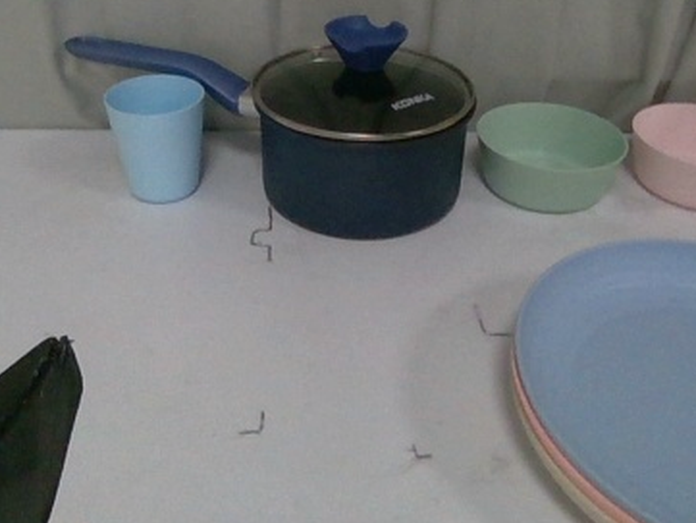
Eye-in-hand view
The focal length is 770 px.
fingertips to the blue plate located at (621,327) under 720 mm?
A) Yes
B) No
=> A) Yes
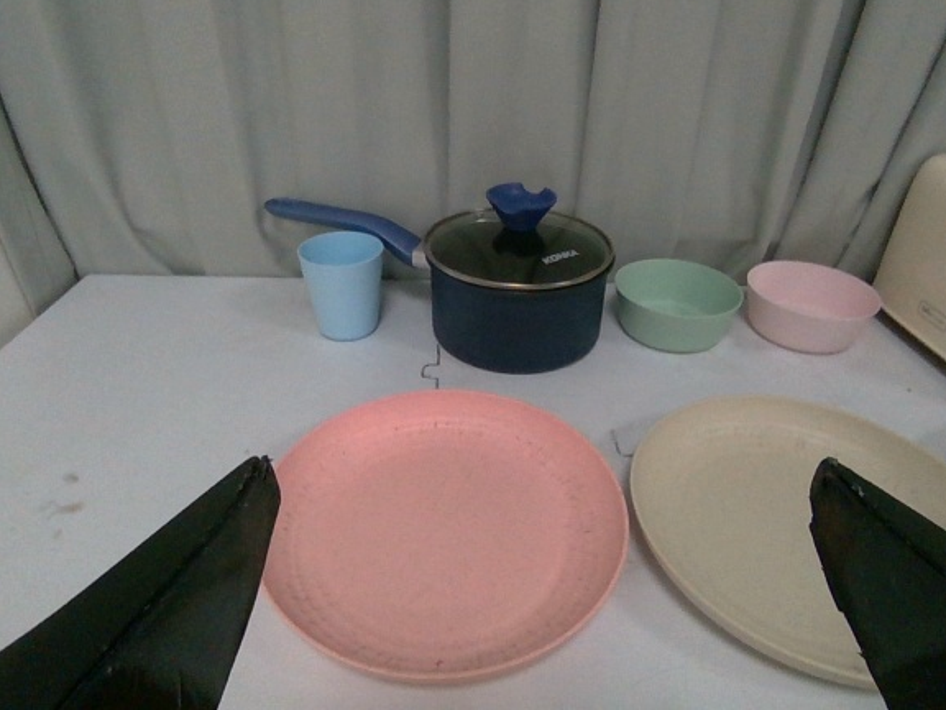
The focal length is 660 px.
fingertips to the beige plate located at (725,467) under 230 mm?
A) No
B) Yes
=> A) No
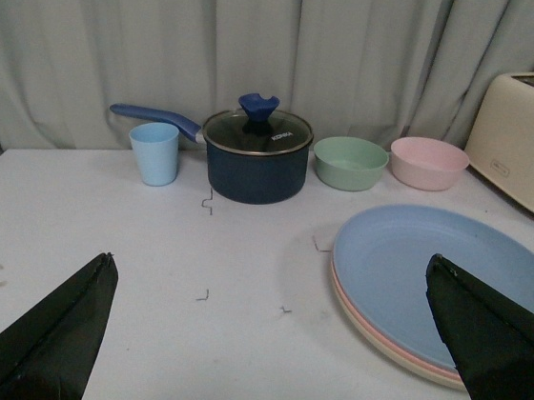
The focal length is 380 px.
fingertips to the blue plate located at (386,245) under 200 mm?
A) Yes
B) No
=> B) No
